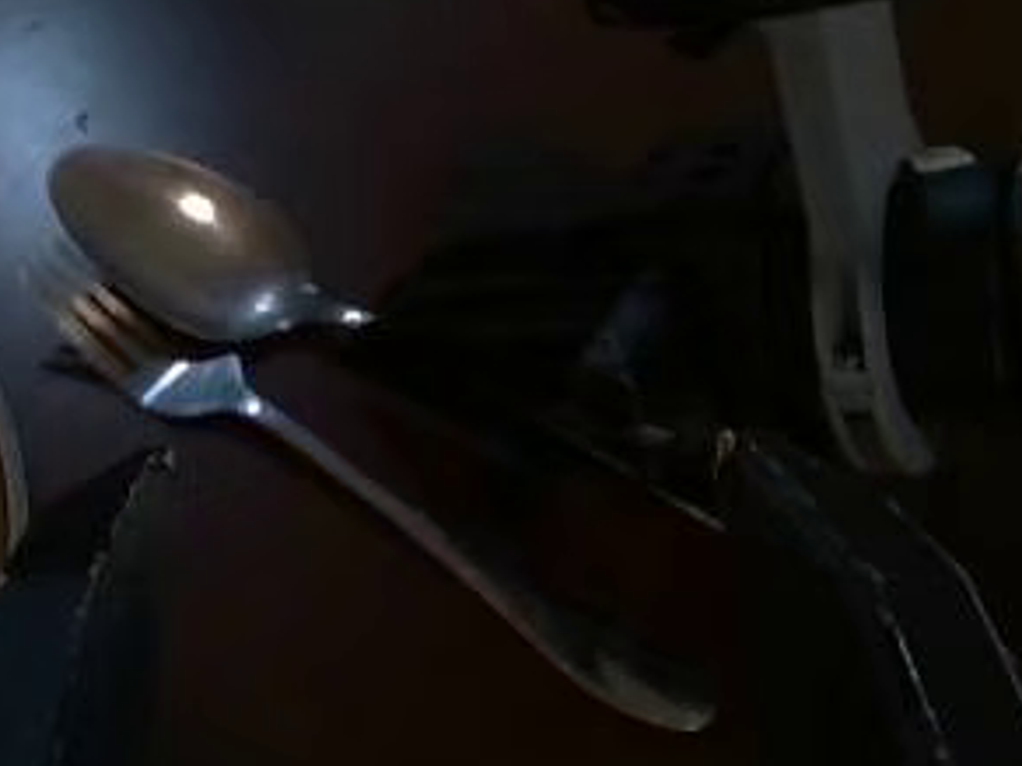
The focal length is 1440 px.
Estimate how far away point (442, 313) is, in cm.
28.6
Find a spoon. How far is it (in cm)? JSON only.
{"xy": [215, 260], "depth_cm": 31.5}
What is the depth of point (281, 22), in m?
0.39
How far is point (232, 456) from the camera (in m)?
0.30
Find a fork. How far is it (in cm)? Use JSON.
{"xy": [176, 383], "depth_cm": 30.7}
